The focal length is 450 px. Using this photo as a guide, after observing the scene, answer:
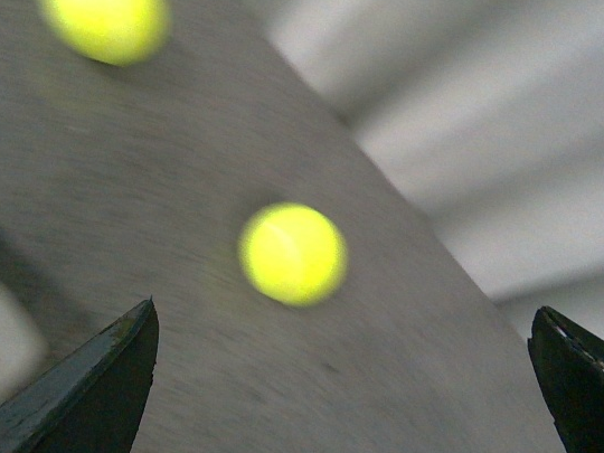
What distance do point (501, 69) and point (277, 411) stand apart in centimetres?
32.4

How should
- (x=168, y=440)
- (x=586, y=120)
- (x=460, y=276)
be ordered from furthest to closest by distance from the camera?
(x=460, y=276), (x=586, y=120), (x=168, y=440)

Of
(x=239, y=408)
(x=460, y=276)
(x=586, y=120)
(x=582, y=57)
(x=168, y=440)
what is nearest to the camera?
(x=168, y=440)

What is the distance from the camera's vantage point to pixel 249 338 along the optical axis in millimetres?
303

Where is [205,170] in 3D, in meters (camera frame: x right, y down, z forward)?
(-0.072, -0.042, 0.332)

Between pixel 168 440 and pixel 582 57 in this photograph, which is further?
pixel 582 57

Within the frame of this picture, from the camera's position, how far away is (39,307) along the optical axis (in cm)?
23.1

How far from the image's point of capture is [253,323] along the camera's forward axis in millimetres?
308

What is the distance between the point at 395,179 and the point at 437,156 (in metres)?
0.058

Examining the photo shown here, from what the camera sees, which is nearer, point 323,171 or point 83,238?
point 83,238

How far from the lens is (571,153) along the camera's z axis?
16.00 inches

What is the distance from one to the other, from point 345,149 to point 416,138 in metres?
0.072

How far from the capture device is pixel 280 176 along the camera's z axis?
0.380 m

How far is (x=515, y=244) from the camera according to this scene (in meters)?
0.478

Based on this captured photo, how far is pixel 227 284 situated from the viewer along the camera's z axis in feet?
1.007

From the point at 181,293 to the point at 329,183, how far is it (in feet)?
0.613

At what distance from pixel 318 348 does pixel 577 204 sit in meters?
0.291

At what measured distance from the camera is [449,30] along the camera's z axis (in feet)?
1.273

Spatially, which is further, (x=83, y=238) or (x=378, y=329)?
(x=378, y=329)

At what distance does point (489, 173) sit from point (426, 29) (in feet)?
0.509

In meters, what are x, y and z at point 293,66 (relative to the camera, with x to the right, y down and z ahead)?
(-0.009, -0.164, 0.453)

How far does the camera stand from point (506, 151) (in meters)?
0.419

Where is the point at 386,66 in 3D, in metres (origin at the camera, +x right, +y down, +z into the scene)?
(0.082, -0.156, 0.430)
